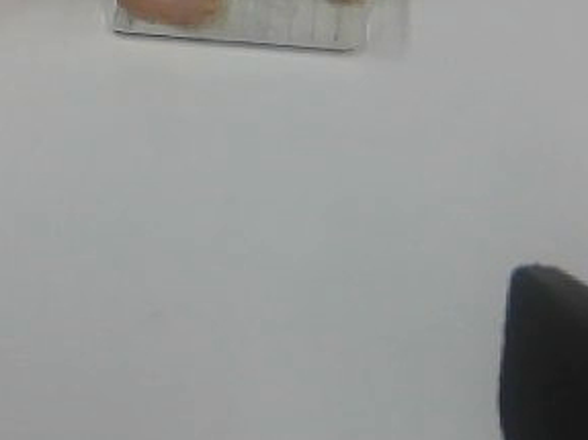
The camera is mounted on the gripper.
Input: checking depth order, the spot at pixel 199,420 or the spot at pixel 472,201 nearer the camera?
a. the spot at pixel 472,201
b. the spot at pixel 199,420
Output: b. the spot at pixel 199,420
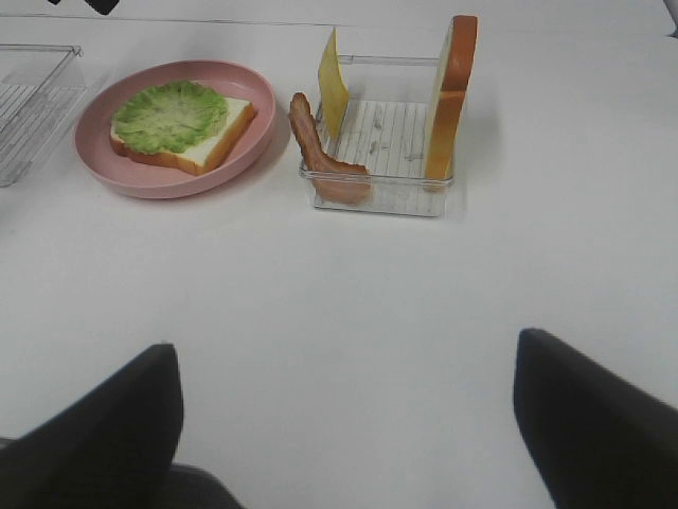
Input: checking depth order, the spot at pixel 150,338 or the spot at pixel 158,39 nearer the camera?
a. the spot at pixel 150,338
b. the spot at pixel 158,39
Output: a. the spot at pixel 150,338
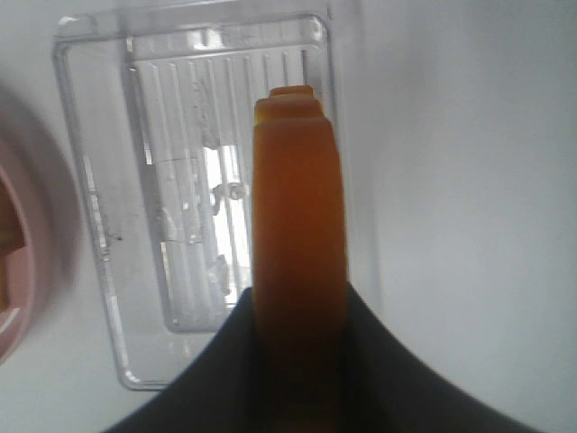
Input: checking depth order, the spot at pixel 233,329 or the spot at pixel 474,366 nearer the camera?
a. the spot at pixel 233,329
b. the spot at pixel 474,366
Output: a. the spot at pixel 233,329
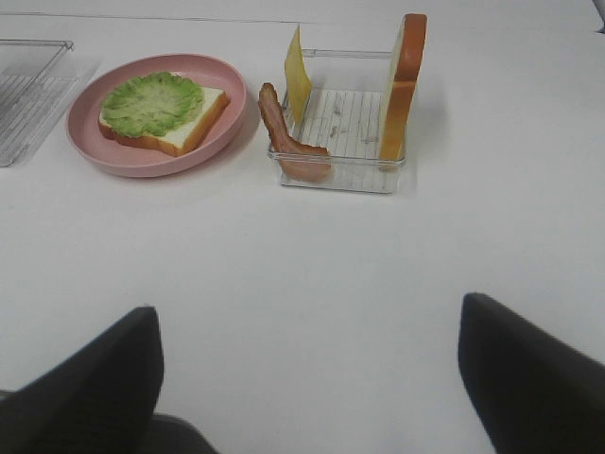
Input: checking depth order, the spot at pixel 64,73 or the spot at pixel 309,228 nearer the camera?
a. the spot at pixel 309,228
b. the spot at pixel 64,73
Output: a. the spot at pixel 309,228
